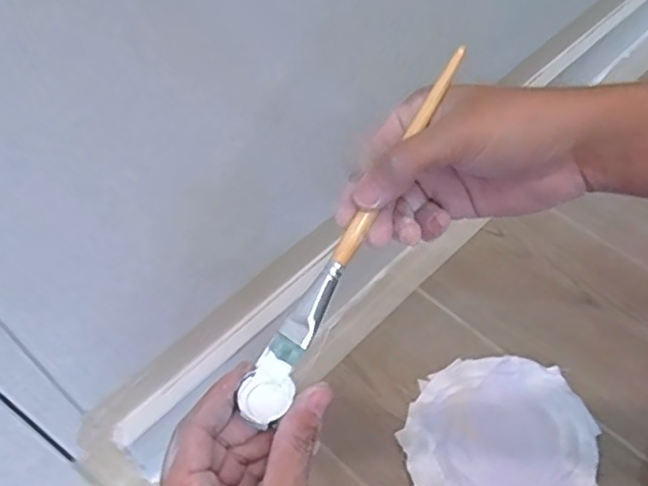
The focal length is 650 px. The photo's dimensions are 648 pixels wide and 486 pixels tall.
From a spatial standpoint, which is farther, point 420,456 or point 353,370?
point 353,370

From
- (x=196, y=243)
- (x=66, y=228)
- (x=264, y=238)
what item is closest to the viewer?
(x=66, y=228)

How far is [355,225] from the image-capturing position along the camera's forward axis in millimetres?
341

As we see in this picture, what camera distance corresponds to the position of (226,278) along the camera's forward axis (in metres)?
0.568

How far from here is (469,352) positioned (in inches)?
26.45

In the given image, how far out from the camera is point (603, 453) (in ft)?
1.939

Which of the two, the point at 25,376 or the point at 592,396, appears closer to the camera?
the point at 25,376

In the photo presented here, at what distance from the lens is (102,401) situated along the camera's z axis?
0.528 m

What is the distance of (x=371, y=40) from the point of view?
118.2cm

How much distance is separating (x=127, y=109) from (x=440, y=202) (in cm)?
19.3

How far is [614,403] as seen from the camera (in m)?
0.626

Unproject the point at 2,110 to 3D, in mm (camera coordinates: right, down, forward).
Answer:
(-161, -66, 344)

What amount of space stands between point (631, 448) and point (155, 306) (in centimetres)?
45.2

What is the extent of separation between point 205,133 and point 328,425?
319 mm

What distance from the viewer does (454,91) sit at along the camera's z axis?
0.346 m

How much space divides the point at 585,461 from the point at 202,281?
384 millimetres

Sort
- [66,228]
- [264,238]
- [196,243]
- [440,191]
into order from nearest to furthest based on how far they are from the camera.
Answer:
[440,191]
[66,228]
[196,243]
[264,238]

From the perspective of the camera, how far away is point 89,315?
47.6cm

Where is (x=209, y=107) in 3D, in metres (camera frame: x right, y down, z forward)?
(-0.075, -0.089, 0.442)

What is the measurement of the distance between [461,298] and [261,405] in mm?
415

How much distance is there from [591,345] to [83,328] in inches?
19.41

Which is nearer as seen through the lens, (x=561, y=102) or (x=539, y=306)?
(x=561, y=102)

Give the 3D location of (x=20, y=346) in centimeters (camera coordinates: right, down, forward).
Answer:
(-19.9, 6.8, 44.2)
